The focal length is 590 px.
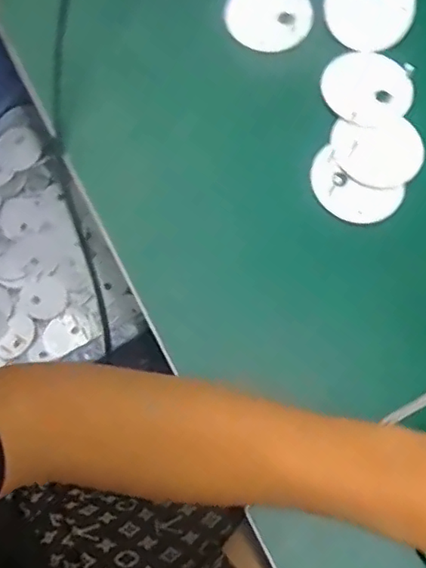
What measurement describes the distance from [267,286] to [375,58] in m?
0.25

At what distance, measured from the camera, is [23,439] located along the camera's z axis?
1.086ft

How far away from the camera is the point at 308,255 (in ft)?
1.98

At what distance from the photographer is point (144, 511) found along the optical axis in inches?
19.65

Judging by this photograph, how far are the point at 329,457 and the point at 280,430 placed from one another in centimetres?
3.0

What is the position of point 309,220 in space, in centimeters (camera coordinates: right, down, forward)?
(9.6, -6.3, 58.3)

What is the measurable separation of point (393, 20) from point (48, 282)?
576 millimetres

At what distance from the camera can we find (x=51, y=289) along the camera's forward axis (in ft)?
2.74

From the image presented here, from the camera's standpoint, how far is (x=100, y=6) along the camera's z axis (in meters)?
0.46

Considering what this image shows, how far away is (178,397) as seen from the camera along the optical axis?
1.138 ft

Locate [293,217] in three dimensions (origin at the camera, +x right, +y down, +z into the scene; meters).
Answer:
(0.079, -0.066, 0.574)

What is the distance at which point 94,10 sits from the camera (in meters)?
0.45

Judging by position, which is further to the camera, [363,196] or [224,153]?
[224,153]

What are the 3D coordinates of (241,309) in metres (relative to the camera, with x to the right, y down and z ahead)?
(0.029, 0.026, 0.608)

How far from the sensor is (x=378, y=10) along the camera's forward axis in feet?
1.44

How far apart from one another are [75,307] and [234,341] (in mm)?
306

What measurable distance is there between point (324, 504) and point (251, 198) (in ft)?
1.04

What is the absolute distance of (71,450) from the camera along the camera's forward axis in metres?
0.34

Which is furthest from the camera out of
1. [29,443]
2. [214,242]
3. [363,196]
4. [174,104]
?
[214,242]

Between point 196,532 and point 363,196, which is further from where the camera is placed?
point 196,532

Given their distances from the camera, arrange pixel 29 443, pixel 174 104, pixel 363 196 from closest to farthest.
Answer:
1. pixel 29 443
2. pixel 363 196
3. pixel 174 104

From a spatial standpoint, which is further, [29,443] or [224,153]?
[224,153]

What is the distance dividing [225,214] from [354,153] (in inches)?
6.49
